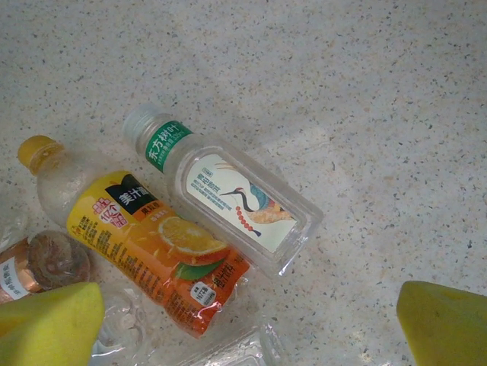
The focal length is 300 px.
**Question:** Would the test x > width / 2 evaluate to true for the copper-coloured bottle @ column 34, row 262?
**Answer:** no

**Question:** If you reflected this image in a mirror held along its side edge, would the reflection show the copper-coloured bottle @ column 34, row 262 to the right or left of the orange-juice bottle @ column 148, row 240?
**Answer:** right

